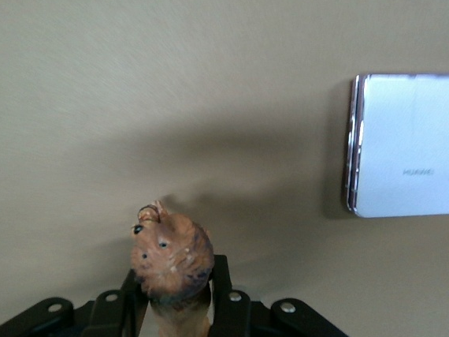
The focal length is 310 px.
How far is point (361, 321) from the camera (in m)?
0.213
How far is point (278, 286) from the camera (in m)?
0.206
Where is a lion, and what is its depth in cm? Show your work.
Location: (171, 261)
Edges: (134, 271), (211, 271)
Span in pixels = 211 − 134 = 77 px
Real span ≈ 3.2 cm
Depth = focal length × real span ÷ span in pixels = 310 × 3.2 ÷ 77 = 12.9 cm
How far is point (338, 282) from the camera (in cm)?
20.7
